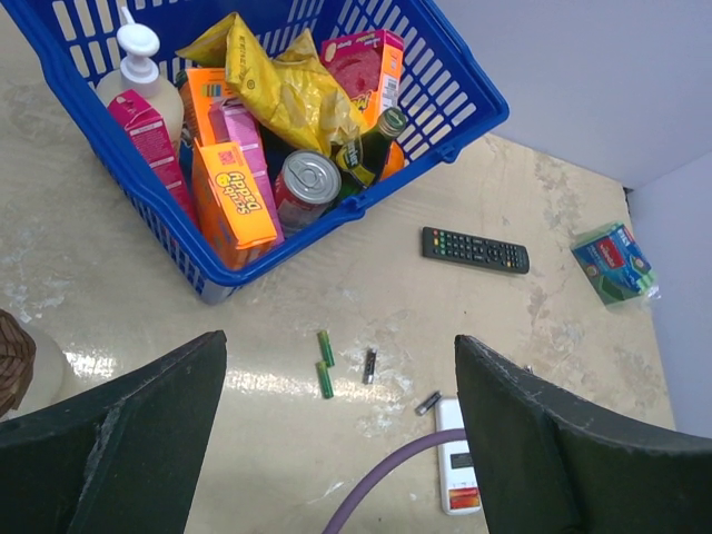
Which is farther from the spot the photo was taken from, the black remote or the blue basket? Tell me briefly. The black remote, I'd say.
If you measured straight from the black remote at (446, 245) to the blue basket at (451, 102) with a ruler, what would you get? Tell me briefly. Best guess: 7.9 in.
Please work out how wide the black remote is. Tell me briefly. My estimate is 1.7 in.
